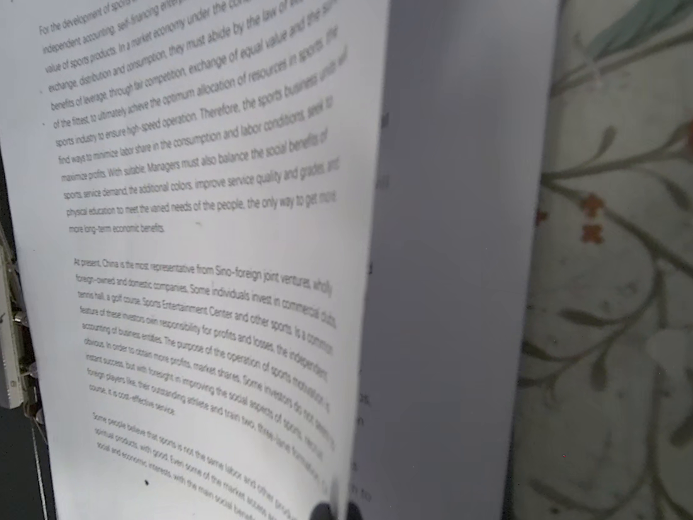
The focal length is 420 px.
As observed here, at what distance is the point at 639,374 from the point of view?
8.1 cm

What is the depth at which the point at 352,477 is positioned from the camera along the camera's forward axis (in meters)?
0.114

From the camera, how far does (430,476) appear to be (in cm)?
10.3

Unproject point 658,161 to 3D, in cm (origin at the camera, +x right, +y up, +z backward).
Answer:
(5.5, 1.6, -7.7)

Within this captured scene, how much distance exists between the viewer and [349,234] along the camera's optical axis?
0.107m

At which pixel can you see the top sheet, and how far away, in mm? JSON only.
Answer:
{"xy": [200, 246], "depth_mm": 137}

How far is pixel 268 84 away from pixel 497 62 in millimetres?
59

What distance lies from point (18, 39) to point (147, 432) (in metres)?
0.163

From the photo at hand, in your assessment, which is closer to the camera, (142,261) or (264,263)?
(264,263)

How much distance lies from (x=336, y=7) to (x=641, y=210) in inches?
3.03

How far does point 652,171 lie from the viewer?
7.7 cm

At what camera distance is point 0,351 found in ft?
0.592

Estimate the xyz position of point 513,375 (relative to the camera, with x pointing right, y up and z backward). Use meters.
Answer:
(0.036, -0.024, -0.092)

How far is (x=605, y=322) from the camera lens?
0.272 feet

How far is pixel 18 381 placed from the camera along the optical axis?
0.613ft

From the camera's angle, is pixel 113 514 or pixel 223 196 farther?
pixel 113 514

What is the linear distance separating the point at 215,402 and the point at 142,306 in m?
0.046
